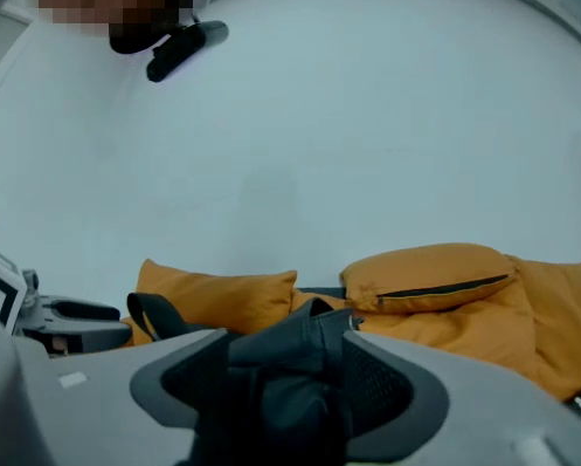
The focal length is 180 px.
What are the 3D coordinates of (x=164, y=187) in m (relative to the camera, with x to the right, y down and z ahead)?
(-0.550, -0.206, 0.668)

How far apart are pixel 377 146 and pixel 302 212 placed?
0.948 ft

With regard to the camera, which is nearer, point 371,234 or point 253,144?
point 371,234

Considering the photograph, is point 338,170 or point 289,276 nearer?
point 289,276

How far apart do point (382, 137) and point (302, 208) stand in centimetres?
31.8

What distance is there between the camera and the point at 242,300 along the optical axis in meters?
0.306

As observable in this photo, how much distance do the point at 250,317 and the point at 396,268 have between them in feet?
0.931

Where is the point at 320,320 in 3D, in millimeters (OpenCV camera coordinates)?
(28, 80, 149)

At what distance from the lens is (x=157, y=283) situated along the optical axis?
0.389m

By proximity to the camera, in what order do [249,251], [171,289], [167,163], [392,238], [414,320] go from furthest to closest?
[167,163] > [249,251] > [392,238] > [171,289] > [414,320]

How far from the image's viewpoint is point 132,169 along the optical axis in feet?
2.511

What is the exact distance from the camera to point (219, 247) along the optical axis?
571 millimetres

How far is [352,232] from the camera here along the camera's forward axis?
0.465 metres

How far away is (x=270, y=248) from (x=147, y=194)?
2.252 ft

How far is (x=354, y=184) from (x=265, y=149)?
11.77 inches

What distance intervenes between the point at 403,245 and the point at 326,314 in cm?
38.5

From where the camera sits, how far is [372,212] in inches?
17.87

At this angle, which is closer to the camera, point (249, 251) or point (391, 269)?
point (391, 269)

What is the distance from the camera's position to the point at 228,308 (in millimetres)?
302

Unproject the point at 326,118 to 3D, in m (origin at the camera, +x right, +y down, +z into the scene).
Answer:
(0.112, -0.354, 0.497)

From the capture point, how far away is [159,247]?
656mm

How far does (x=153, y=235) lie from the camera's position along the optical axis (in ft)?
2.203

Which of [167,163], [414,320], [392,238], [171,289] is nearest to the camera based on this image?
[414,320]
